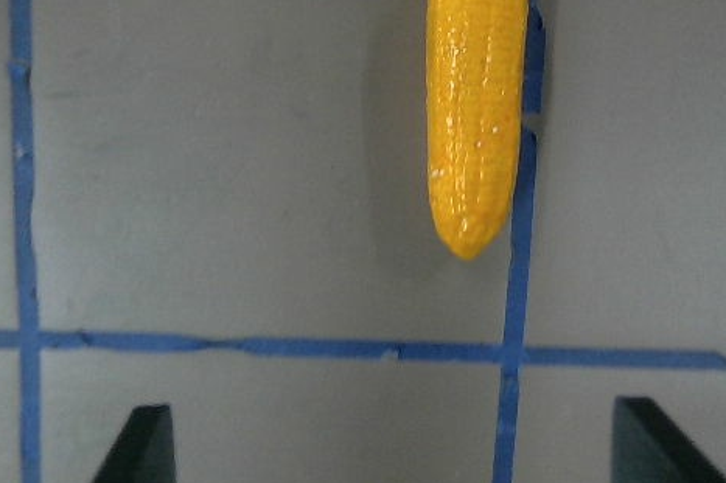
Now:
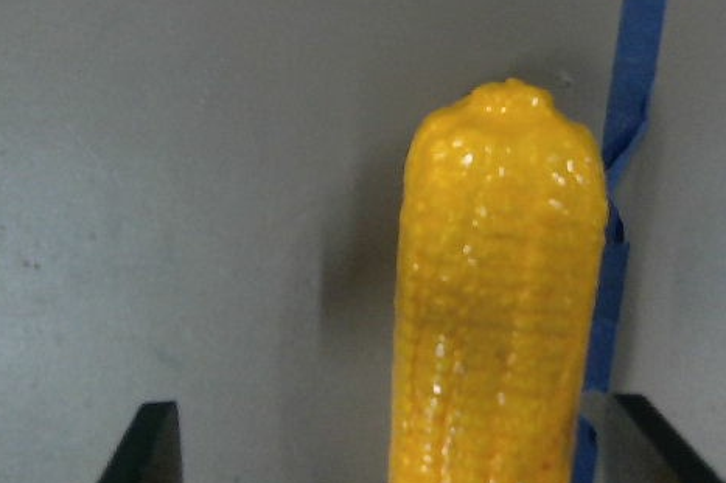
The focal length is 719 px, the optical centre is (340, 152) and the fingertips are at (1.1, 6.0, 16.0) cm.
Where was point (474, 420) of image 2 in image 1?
[472, 97]
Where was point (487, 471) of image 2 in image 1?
[479, 123]
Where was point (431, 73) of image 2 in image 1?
out of view
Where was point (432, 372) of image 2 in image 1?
[450, 77]
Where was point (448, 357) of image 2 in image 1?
[457, 68]
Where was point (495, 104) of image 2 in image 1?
out of view
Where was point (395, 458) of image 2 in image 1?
[432, 130]
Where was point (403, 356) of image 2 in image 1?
[434, 73]
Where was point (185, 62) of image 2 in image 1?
out of view
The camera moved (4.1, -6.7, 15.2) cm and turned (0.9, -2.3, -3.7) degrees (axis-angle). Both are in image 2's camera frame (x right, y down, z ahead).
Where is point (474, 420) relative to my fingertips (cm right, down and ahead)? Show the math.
Same point in image 1: (472, 97)
Lens distortion: small
Without the rotation = (472, 97) rotated by (-0.9, 2.3, 3.7) degrees = (505, 118)
Shift in y = 118 - 420 = -302 px
Pixels from centre = 118 - 152 = -34 px
Depth = (focal length * move down - pixels from centre * move ahead) / shift = (719 * (-6.7) - (-34) * 15.2) / (-302) = (-4817.3 - (-516.8)) / (-302) = -4300.5 / (-302) = 14.2 cm
Right of the camera = (x - centre x) * depth / focal length = (474 - 340) * 14.2 / 719 = 2.6 cm
Down from the camera = (y - centre y) * depth / focal length = (420 - 152) * 14.2 / 719 = 5.3 cm
Offset = (right, down, depth) - fingertips = (2.6, 5.3, 14.2) - (1.1, 6.0, 16.0) = (1.5, -0.7, -1.8) cm
Would the fingertips close on that exact spot? yes
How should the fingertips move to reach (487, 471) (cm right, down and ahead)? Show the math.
Same point in image 1: (479, 123)
Lens distortion: small
Without the rotation = (479, 123) rotated by (-0.9, 2.3, 3.7) degrees = (510, 144)
Shift in y = 144 - 471 = -327 px
Pixels from centre = 144 - 152 = -8 px
Depth = (focal length * move down - pixels from centre * move ahead) / shift = (719 * (-6.7) - (-8) * 15.2) / (-327) = (-4817.3 - (-121.6)) / (-327) = -4695.7 / (-327) = 14.4 cm
Right of the camera = (x - centre x) * depth / focal length = (487 - 340) * 14.4 / 719 = 2.9 cm
Down from the camera = (y - centre y) * depth / focal length = (471 - 152) * 14.4 / 719 = 6.4 cm
Offset = (right, down, depth) - fingertips = (2.9, 6.4, 14.4) - (1.1, 6.0, 16.0) = (1.8, 0.4, -1.6) cm
Would the fingertips close on that exact spot? yes
